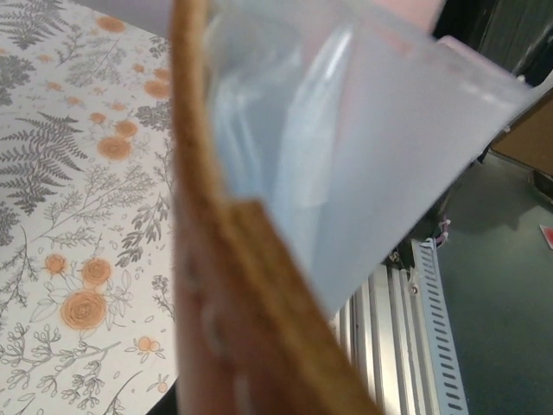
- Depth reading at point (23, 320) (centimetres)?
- about 31.0 cm
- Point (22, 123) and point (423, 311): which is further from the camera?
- point (423, 311)
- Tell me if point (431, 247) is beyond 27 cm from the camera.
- yes
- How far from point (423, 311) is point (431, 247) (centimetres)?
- about 11.8 cm
